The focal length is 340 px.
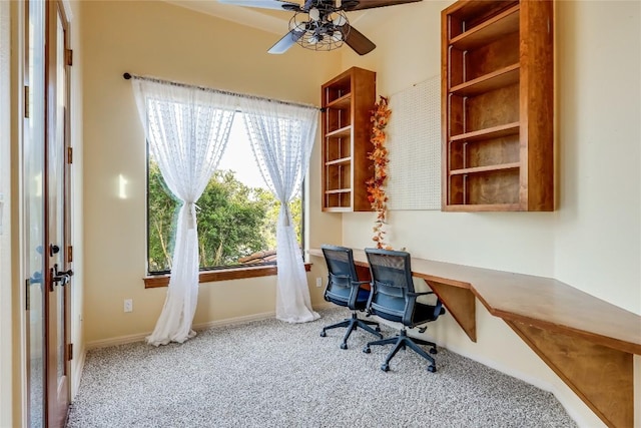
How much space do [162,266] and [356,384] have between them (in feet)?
7.18

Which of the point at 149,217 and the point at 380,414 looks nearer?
the point at 380,414

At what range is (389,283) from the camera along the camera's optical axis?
273 cm

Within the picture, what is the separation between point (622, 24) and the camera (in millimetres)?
1636

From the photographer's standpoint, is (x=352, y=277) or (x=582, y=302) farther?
(x=352, y=277)

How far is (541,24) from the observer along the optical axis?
6.91 ft

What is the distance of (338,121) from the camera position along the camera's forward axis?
13.9 ft

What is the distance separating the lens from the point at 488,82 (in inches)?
95.7

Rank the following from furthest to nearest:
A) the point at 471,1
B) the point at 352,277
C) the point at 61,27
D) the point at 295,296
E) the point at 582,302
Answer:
the point at 295,296, the point at 352,277, the point at 471,1, the point at 61,27, the point at 582,302

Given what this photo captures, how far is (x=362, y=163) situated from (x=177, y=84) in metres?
2.02

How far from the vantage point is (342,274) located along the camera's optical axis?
10.7 feet

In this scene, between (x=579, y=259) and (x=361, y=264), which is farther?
(x=361, y=264)

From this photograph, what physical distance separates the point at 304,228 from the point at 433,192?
1700 mm

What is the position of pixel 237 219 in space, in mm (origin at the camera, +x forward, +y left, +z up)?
(3816, 920, -56)

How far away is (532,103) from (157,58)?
3232 millimetres

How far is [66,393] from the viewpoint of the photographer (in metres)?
2.01

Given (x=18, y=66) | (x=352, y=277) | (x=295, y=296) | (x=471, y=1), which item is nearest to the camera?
(x=18, y=66)

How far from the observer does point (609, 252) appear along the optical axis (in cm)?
169

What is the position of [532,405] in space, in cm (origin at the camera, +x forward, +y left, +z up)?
(213, -132, -119)

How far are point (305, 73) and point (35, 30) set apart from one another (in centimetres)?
306

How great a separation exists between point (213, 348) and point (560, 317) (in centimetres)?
263

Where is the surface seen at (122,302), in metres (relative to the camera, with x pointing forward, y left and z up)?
(3.17, 1.83, -0.81)

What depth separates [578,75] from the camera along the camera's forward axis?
1.97 meters
